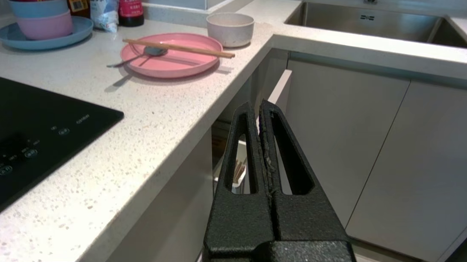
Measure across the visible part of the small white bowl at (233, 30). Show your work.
Physical span ≈ 10.5 cm
Edge pixels: (207, 30), (253, 30)
Span in the image = 253 - 207 = 46 px
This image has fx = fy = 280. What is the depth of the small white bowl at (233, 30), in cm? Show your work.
Distance from the camera = focal length · physical span / span in the image = 280 · 10.5 / 46 = 63.9 cm
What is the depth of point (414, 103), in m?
0.721
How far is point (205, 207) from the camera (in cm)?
62.7
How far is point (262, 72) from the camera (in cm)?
80.5
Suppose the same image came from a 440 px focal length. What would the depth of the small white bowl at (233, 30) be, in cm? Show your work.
Distance from the camera = focal length · physical span / span in the image = 440 · 10.5 / 46 = 100.4 cm
